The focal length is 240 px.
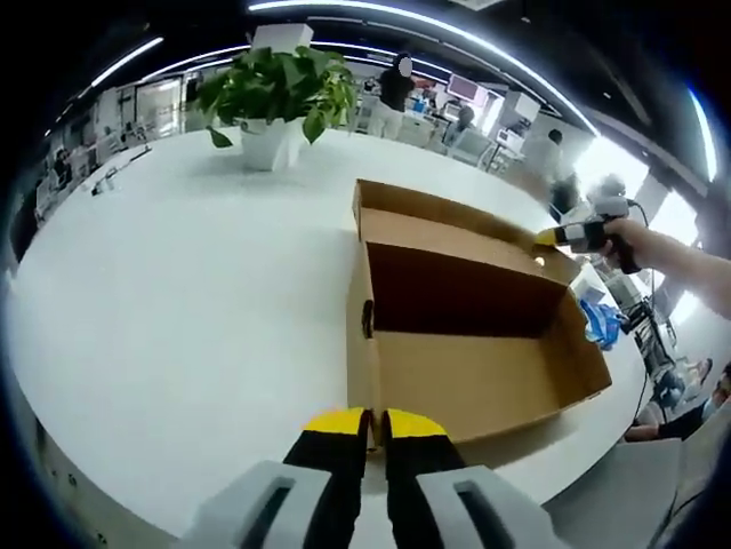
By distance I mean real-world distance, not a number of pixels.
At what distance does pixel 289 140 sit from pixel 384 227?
332 millimetres

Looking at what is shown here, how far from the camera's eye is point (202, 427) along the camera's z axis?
140mm

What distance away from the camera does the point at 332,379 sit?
0.673 ft

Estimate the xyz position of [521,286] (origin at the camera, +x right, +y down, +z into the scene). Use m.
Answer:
(0.161, -0.012, 0.234)

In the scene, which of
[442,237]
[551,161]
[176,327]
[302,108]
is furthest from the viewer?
[551,161]

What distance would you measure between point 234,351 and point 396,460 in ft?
0.619

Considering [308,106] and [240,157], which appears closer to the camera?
[308,106]

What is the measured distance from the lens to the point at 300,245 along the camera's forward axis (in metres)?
0.307

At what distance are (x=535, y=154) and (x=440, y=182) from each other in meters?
3.047

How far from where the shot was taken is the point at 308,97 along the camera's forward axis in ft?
1.060

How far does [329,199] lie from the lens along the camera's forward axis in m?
0.404

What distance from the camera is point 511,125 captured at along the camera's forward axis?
2.405 m

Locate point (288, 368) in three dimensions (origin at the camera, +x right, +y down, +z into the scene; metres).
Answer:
(-0.080, 0.064, 0.200)

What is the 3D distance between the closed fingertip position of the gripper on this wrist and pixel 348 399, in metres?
0.070

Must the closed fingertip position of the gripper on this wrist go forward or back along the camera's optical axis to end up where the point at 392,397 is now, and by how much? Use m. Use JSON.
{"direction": "forward", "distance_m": 0.067}

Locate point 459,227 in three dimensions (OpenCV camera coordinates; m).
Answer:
(0.125, -0.106, 0.339)

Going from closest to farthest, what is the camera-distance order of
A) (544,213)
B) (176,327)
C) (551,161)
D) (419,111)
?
(176,327), (544,213), (551,161), (419,111)

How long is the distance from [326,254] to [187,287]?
0.603 ft

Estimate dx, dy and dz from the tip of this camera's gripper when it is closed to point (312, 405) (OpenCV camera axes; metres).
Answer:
(-0.052, 0.041, 0.060)

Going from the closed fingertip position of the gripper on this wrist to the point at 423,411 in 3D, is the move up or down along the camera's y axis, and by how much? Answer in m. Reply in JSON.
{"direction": "down", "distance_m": 0.047}

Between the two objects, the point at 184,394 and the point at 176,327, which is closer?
the point at 184,394

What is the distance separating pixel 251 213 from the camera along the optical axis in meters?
0.330

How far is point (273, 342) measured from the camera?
0.212m

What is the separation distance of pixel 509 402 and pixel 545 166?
3461 millimetres

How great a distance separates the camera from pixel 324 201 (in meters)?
0.396

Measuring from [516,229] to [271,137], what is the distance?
1.627ft
